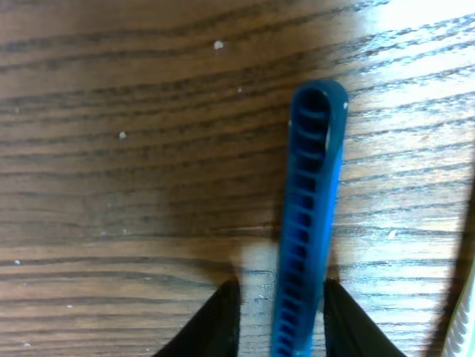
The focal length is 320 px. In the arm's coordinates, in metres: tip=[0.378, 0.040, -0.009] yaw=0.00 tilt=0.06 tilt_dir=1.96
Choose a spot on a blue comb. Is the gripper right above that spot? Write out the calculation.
Blue comb: at (319, 101)
Spot straight below the gripper: (280, 295)
Offset right in the picture ~ 0.008 m
Offset up in the picture ~ 0.057 m
Picture right, in the arm's axes = (cos(yaw), sin(yaw)) = (cos(0.00), sin(0.00)) = (1.000, 0.000)
Picture up, in the arm's axes = (-sin(yaw), cos(yaw)) = (0.000, 1.000)
Move = offset right * picture right + offset up * picture up = 0.008 * (1.000, 0.000) + 0.057 * (0.000, 1.000) = (0.008, 0.057) m
Target = tip + move = (0.378, 0.040) + (0.008, 0.057) = (0.386, 0.097) m
Length of the move = sqrt(0.008**2 + 0.057**2) = 0.058 m
Lined up (within 0.02 m)? 0.058 >= 0.02, so no
